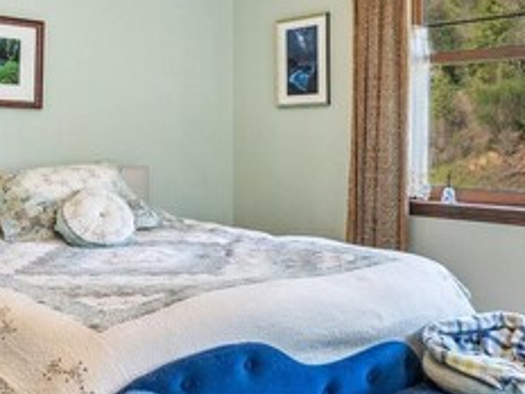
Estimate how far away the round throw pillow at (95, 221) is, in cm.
295.8
